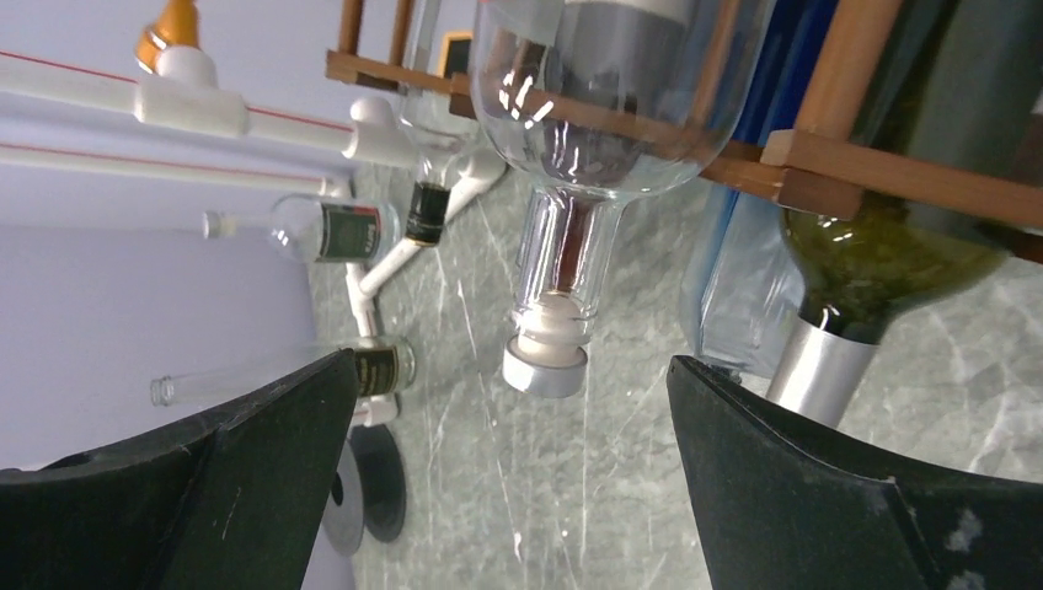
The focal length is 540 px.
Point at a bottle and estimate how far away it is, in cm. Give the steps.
Location: (324, 230)
Edges: (301, 194), (301, 261)
Span in the image = 261 - 194 = 67 px
Actual span ≈ 8.7 cm
Distance = focal length · actual span / span in the image = 540 · 8.7 / 67 = 70.1 cm
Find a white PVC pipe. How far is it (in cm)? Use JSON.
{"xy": [33, 156], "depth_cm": 63.0}
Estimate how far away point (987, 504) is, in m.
0.045
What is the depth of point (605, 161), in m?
0.168
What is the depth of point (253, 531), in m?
0.093
